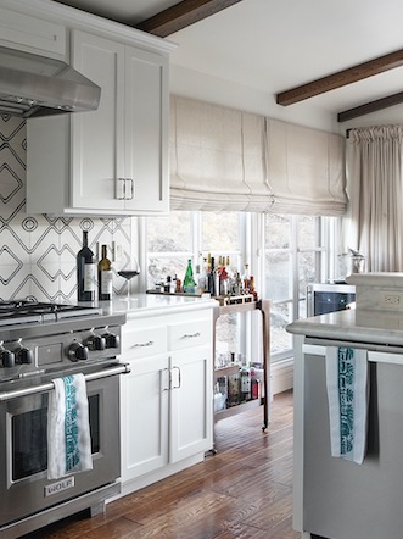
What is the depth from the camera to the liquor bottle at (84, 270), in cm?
380.7
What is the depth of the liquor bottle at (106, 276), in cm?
389.3
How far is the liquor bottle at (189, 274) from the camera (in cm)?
447.7
